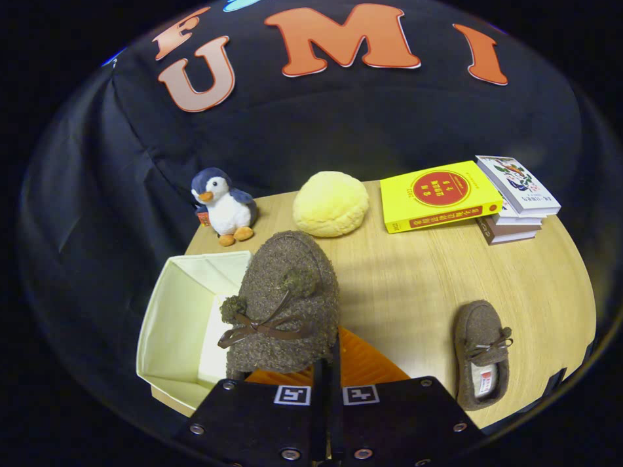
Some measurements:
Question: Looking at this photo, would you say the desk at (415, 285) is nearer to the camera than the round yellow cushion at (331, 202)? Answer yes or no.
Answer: Yes.

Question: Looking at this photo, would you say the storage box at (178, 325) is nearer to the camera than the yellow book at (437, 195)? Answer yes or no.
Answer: Yes.

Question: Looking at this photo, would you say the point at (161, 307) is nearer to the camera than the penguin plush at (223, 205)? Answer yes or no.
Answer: Yes.

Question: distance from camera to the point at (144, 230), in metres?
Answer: The depth is 0.742 m.

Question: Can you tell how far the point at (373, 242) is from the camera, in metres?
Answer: 0.446 m or so.

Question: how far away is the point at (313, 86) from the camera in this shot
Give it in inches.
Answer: The depth is 17.3 in.

